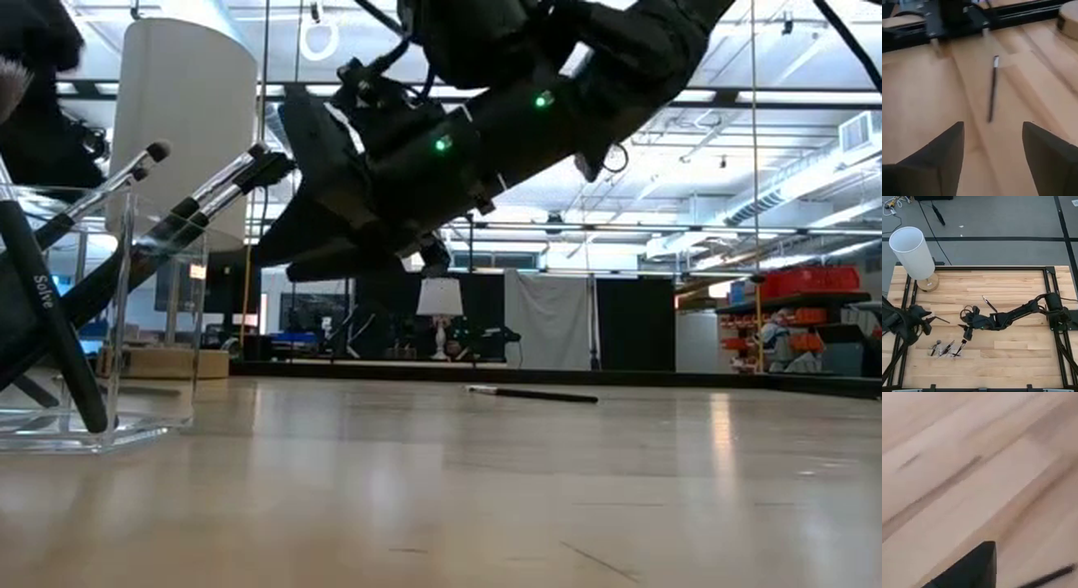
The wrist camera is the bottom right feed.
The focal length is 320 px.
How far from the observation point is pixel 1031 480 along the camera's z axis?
11.34 inches

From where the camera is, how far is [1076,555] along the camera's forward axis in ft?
0.81

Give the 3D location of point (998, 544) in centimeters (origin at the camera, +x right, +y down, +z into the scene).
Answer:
(1.5, 4.3, 25.3)

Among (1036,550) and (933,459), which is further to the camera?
(933,459)

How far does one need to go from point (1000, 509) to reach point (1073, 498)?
0.219ft

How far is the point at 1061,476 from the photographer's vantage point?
0.954ft

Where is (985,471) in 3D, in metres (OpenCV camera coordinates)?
(0.006, -0.016, 0.292)

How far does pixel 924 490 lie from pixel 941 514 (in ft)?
0.09

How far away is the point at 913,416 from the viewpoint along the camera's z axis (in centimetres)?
32.7

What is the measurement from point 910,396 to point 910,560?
0.18 metres

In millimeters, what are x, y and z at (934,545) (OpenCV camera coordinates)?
(-34, 43, 252)

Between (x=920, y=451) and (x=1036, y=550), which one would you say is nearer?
(x=1036, y=550)

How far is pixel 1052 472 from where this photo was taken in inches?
11.56

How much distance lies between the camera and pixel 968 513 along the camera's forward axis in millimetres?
268

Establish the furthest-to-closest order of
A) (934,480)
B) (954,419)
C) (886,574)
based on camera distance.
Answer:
(954,419) → (934,480) → (886,574)

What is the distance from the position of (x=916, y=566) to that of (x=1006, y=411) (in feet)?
0.60

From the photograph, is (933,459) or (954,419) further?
(954,419)

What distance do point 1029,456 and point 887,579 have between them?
0.533 ft

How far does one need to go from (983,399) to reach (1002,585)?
0.20 metres

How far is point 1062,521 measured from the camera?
265 mm

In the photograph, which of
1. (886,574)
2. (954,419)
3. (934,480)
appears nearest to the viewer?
(886,574)

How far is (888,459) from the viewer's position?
29.7cm

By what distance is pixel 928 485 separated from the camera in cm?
28.3
